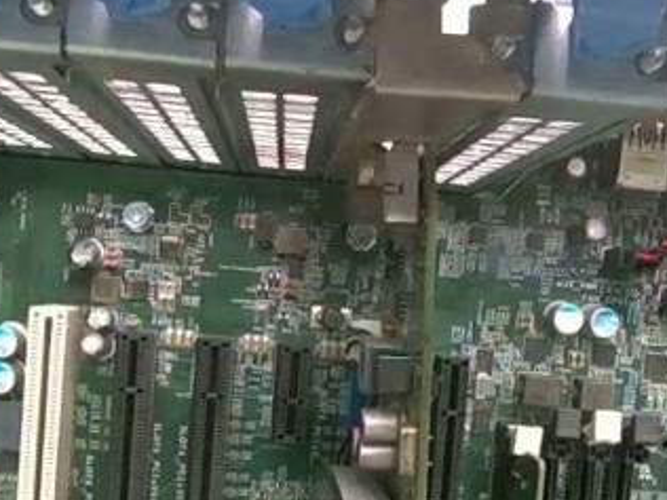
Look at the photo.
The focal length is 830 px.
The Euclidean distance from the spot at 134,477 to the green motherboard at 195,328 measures 1.6 inches.
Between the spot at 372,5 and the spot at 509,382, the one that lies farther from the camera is the spot at 509,382.
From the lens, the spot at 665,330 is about 8.8 inches away.
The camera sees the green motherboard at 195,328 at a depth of 8.6 inches.
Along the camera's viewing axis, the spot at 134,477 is 8.3 inches out.
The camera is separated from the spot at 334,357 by 8.6 inches.
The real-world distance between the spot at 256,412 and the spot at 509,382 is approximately 2.7 inches.
